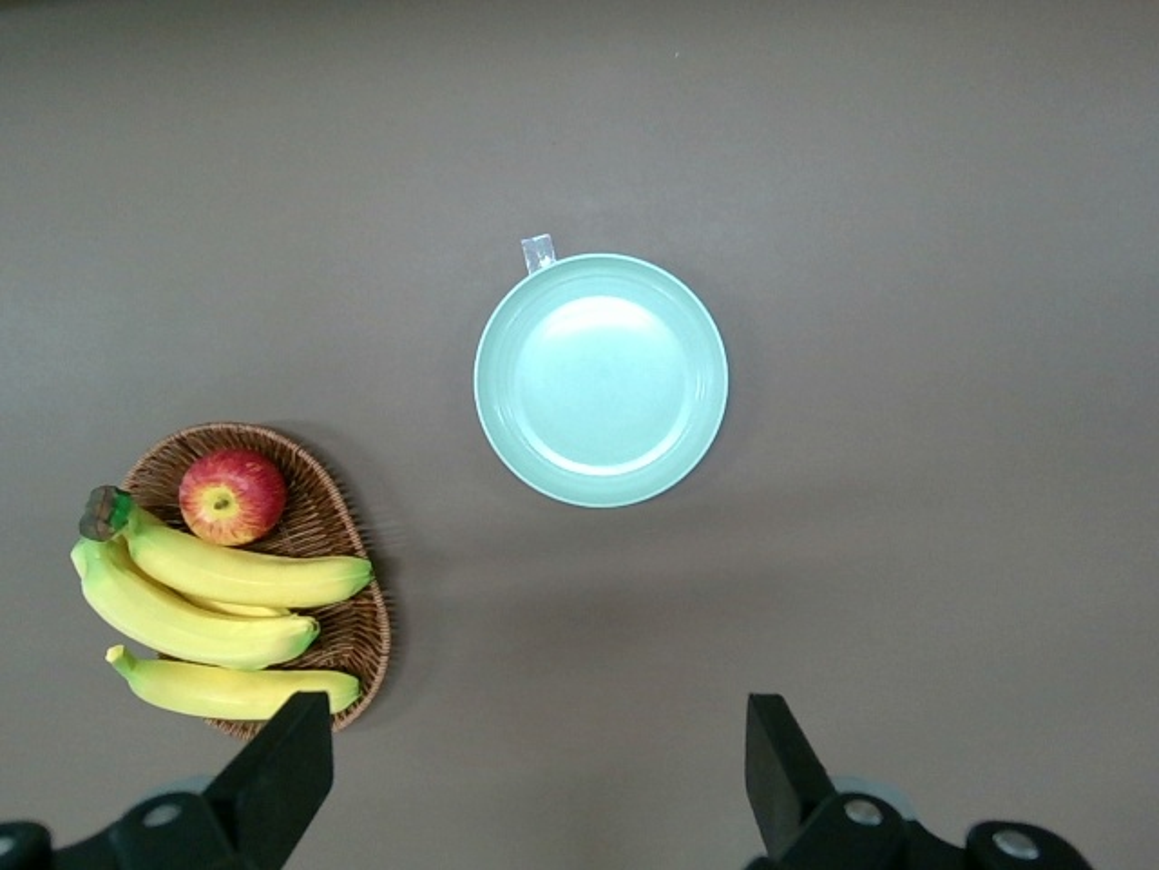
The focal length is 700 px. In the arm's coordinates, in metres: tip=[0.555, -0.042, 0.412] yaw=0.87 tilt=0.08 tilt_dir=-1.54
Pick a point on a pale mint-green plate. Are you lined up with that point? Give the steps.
Pale mint-green plate: pixel (602, 367)
Spot straight below the gripper: (604, 446)
Gap right in the picture ≈ 0.000 m
Gap up in the picture ≈ 0.064 m
Picture right, in the arm's axes = (cos(yaw), sin(yaw)) = (cos(0.87), sin(0.87)) = (0.645, 0.764)
Picture up, in the arm's axes = (-sin(yaw), cos(yaw)) = (-0.764, 0.645)
Move = gap right × picture right + gap up × picture up = 0.000 × (0.645, 0.764) + 0.064 × (-0.764, 0.645) = (-0.049, 0.041) m
Target = tip + move = (0.555, -0.042) + (-0.049, 0.041) = (0.506, -0.001) m
Length of the move = √((-0.049)² + 0.041²) = 0.064 m
Lined up (within 0.02 m)? 0.064 ≥ 0.02, so no
